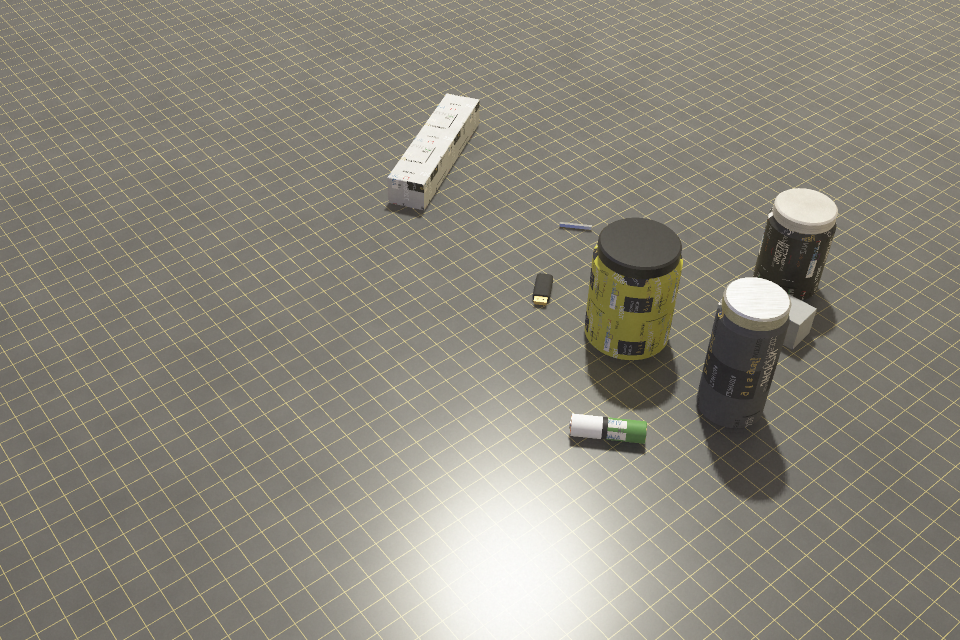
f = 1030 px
### Depth reading at the box at pixel (433,152)? Report lengths in cm. Just the number.
125.5

### What's the camera's distance to the point at (389,86)? Report lengths in cm. Just the number.
144.2

### How far does the jar at pixel (797,241) lie from the point of view of this shot? Report lengths in cm. Just the number.
105.8

### Is the battery at pixel (608,428) nearer to the camera than the point at (541,295), or the other way round?
battery at pixel (608,428)

